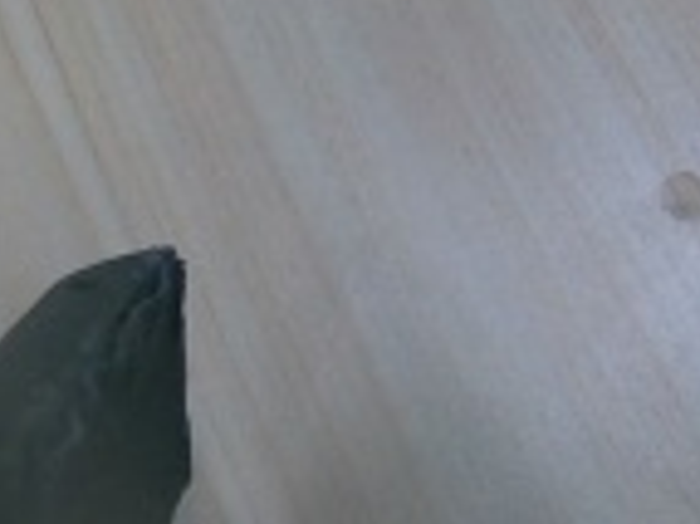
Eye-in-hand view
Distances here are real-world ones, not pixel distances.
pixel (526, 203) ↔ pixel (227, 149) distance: 3.9 centimeters
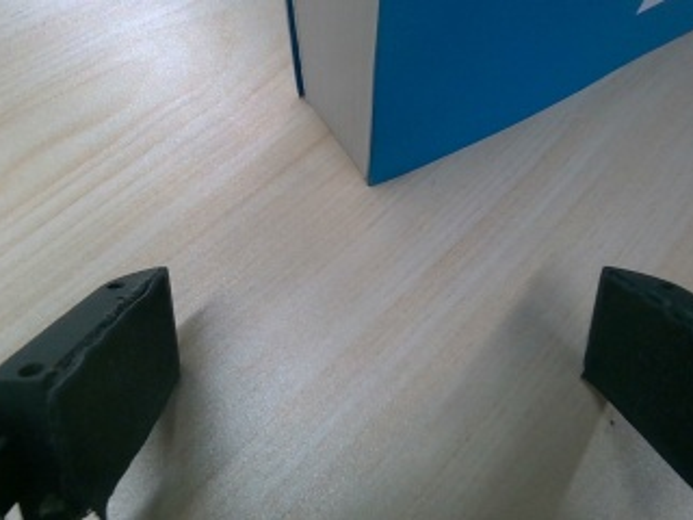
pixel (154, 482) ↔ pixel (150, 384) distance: 2.7 centimeters
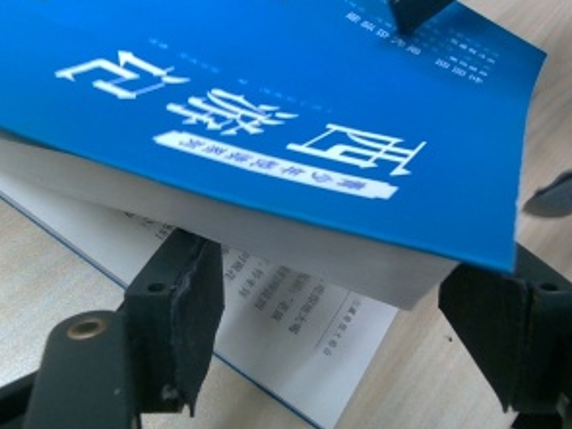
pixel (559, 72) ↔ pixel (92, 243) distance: 23.3 centimeters
